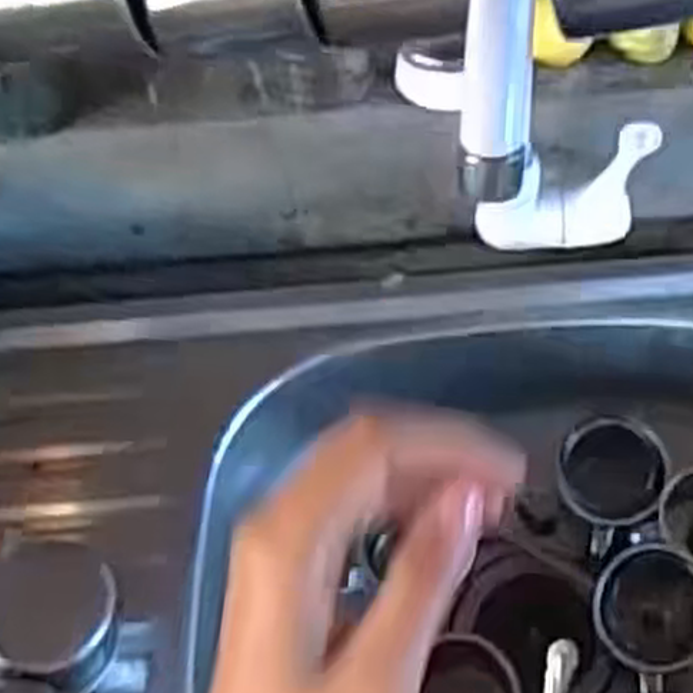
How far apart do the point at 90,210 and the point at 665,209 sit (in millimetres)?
376

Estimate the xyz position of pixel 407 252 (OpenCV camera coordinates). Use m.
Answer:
(0.044, -0.066, 0.752)

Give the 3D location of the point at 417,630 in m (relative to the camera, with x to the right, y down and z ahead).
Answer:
(0.020, 0.074, 0.290)

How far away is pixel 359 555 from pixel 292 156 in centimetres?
25.5

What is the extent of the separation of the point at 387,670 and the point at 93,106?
0.48m

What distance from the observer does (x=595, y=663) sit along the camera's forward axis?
2.301ft

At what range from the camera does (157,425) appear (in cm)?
87.2

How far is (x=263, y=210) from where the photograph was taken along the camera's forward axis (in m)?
0.71

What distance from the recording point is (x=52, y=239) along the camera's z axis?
2.446 ft

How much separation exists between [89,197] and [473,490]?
0.48 meters

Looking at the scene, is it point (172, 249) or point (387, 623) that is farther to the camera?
point (172, 249)

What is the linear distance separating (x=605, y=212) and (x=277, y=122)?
8.13 inches

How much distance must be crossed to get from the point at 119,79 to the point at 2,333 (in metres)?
0.21

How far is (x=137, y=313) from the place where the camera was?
80.1 centimetres

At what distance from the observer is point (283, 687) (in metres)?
0.29

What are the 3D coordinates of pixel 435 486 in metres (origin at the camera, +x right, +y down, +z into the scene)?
(0.025, 0.038, 0.298)

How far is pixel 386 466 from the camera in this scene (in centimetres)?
29.8

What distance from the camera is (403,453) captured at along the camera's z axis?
0.981 ft

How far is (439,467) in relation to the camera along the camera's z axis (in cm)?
29.9
